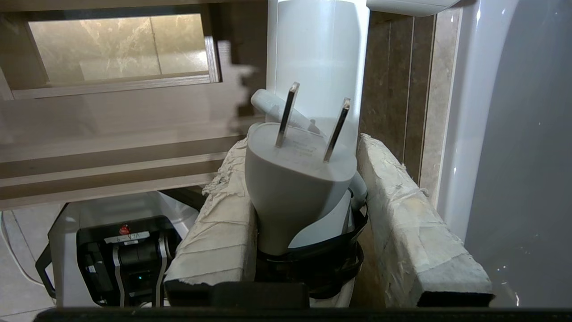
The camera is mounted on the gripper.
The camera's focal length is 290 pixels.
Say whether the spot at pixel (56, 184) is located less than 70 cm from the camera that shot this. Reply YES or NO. YES.
